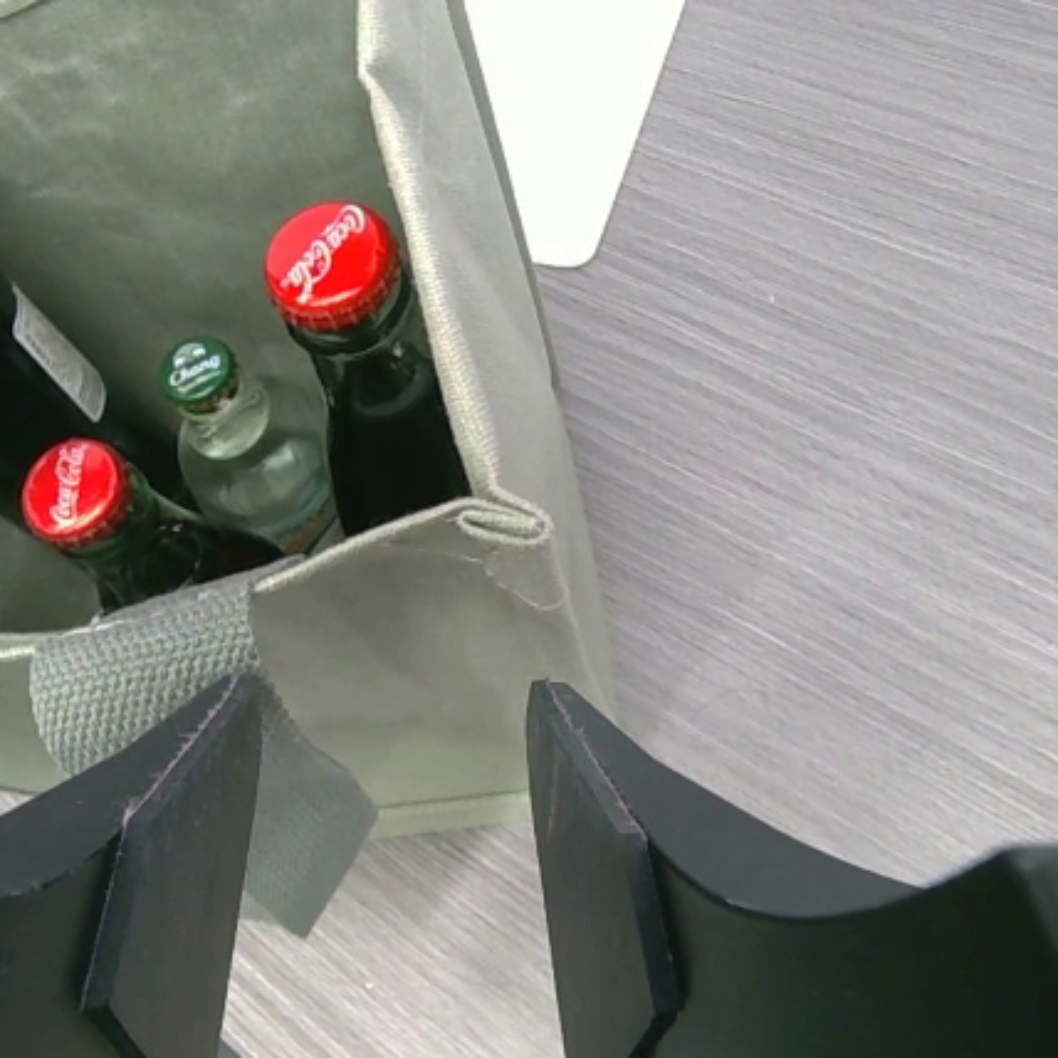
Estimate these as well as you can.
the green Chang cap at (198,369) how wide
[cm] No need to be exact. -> 3cm.
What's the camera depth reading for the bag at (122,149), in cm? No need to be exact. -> 29cm.
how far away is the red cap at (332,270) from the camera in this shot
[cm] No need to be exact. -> 19cm.
